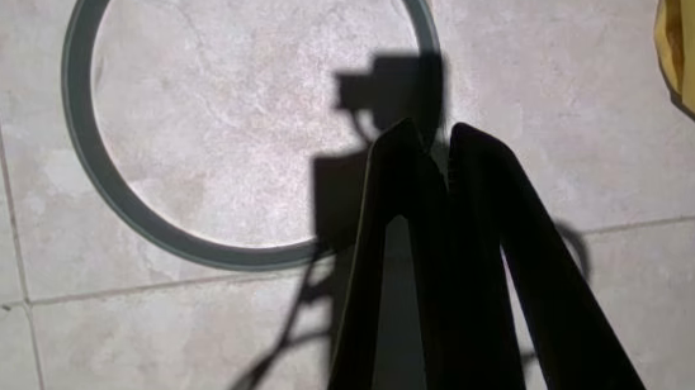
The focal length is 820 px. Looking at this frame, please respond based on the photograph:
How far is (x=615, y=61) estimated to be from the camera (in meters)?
0.565

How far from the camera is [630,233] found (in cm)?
58.1

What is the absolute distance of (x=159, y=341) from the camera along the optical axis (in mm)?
588

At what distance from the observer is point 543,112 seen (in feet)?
1.868

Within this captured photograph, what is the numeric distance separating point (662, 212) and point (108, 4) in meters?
0.415

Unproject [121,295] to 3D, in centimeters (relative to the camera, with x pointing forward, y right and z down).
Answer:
(58.4, -15.9, 7.1)

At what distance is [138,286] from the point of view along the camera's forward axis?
0.584 metres

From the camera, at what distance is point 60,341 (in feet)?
1.929

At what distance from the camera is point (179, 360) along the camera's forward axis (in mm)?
590

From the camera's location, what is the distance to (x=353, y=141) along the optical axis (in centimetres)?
57.2

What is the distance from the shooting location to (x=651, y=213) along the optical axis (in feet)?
1.899

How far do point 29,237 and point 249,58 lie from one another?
0.649 ft

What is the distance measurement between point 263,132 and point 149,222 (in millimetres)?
102

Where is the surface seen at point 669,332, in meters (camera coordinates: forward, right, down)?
(0.589, 0.236, 0.101)

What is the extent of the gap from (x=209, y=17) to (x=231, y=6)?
0.054ft

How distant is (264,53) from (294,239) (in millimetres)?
132

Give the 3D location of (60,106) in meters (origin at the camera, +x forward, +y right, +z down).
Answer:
(0.568, -0.197, -0.061)

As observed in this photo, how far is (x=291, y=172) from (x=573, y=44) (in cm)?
21.7
